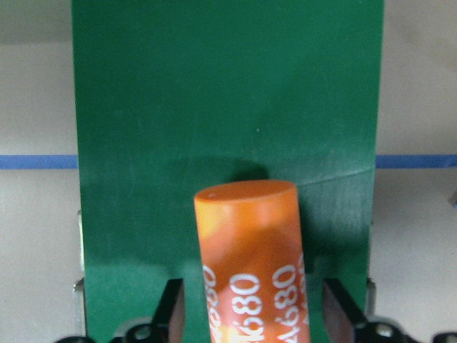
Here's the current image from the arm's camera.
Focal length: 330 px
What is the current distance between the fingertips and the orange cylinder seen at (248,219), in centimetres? About 5.1 centimetres.
